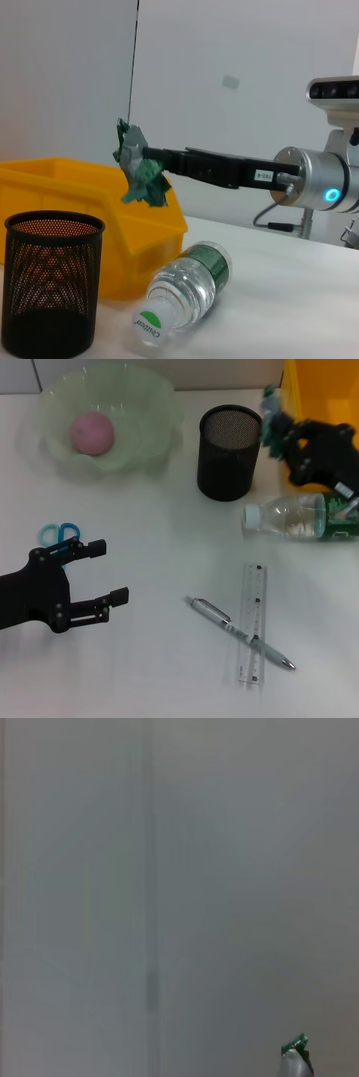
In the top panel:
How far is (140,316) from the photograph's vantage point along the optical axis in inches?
15.00

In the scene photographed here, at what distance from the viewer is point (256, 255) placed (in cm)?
69.8

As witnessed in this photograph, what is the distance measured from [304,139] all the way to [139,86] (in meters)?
0.327

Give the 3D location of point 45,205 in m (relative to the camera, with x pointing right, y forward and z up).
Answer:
(-0.145, 0.491, -0.028)

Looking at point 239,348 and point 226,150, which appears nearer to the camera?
point 239,348

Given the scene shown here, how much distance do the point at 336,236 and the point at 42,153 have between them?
2.031 meters

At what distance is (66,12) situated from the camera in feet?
2.205

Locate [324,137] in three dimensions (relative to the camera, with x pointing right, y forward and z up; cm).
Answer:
(25.2, 81.0, 7.2)

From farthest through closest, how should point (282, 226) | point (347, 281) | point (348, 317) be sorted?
1. point (282, 226)
2. point (347, 281)
3. point (348, 317)

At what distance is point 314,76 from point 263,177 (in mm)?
498

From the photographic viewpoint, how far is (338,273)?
656 mm

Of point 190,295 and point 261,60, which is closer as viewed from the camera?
point 190,295

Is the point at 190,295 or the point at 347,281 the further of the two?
the point at 347,281

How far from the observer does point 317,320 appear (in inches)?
19.64

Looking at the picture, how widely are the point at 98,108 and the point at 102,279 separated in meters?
0.400

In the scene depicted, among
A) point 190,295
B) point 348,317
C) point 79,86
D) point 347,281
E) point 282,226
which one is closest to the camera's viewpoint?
point 190,295

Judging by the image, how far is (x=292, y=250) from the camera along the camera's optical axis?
0.744 meters

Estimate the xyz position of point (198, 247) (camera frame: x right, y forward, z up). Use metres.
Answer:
(0.021, 0.498, -0.075)

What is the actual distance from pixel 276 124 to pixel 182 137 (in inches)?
7.05

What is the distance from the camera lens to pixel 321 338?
46.1 cm

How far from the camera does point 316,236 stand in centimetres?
84.1

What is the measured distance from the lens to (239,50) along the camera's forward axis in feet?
2.716

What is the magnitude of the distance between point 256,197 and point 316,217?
0.111 m
